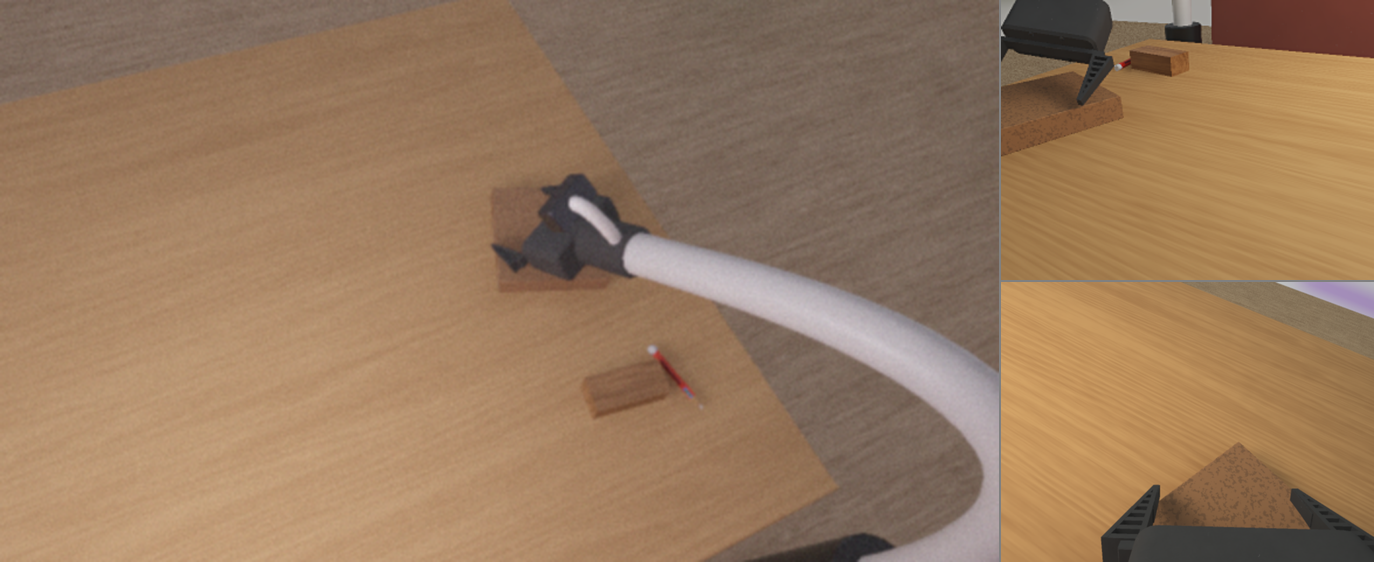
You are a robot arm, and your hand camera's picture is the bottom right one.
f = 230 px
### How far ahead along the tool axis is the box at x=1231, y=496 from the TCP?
14 mm.

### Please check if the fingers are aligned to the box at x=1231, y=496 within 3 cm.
Yes.

